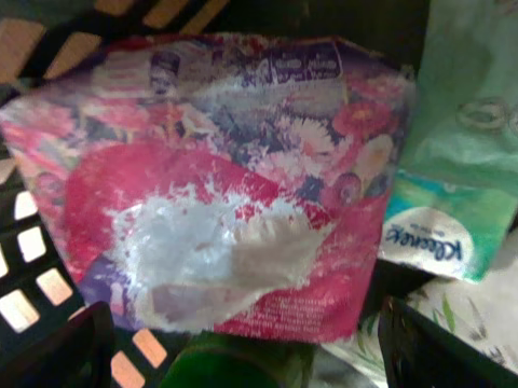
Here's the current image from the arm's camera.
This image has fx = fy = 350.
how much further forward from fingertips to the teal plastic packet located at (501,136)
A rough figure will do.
72 millimetres.

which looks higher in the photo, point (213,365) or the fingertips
The fingertips.

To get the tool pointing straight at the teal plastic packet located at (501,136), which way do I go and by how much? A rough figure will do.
Right 107 millimetres, then up 30 millimetres.

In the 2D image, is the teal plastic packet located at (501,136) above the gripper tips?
Yes.

